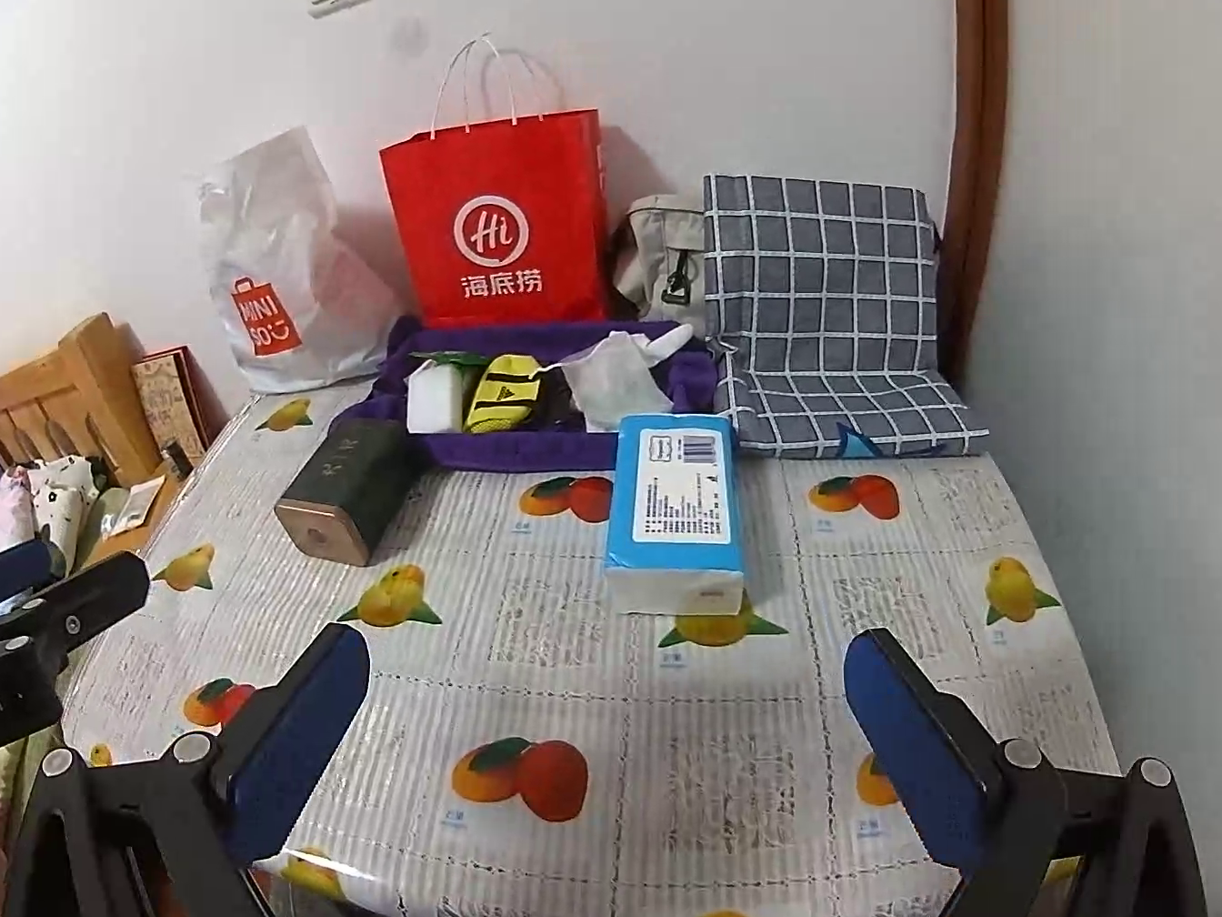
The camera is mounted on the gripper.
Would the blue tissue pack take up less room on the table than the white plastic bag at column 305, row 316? yes
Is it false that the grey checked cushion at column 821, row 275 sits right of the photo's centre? no
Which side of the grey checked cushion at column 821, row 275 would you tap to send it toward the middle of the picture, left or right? right
